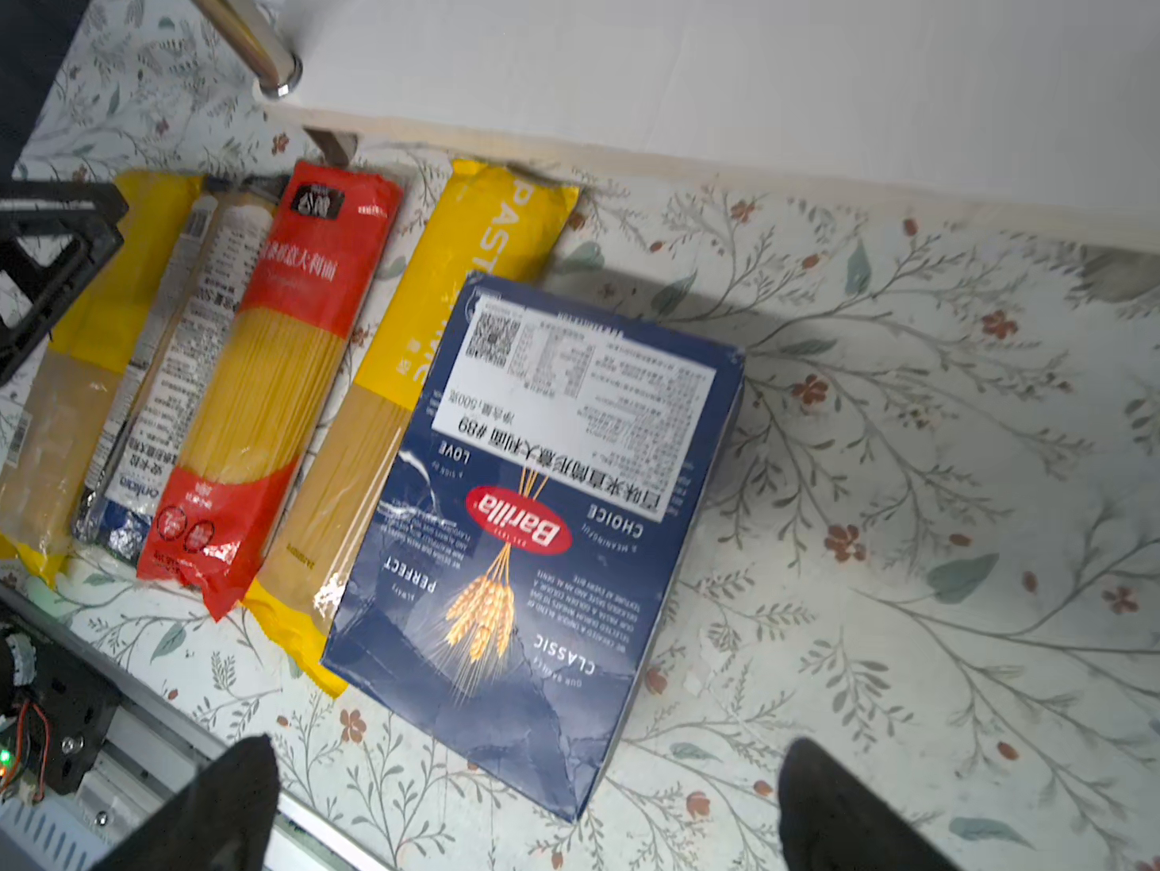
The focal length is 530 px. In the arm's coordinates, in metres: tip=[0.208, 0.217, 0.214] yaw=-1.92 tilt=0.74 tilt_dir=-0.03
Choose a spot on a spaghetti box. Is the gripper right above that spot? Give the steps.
Spaghetti box: pixel (504, 597)
Spot straight below the gripper: (610, 669)
Offset right in the image ≈ -0.045 m
Offset up in the image ≈ 0.027 m
Image right, in the arm's axes = (cos(yaw), sin(yaw)) = (cos(-1.92), sin(-1.92)) = (-0.342, -0.940)
Image up, in the arm's axes = (-sin(yaw), cos(yaw)) = (0.940, -0.342)
Move = offset right × image right + offset up × image up = -0.045 × (-0.342, -0.940) + 0.027 × (0.940, -0.342) = (0.041, 0.033) m
Target = tip + move = (0.208, 0.217) + (0.041, 0.033) = (0.249, 0.250) m
Length of the move = √(0.041² + 0.033²) = 0.053 m
Lined up (within 0.02 m)? 0.053 ≥ 0.02, so no
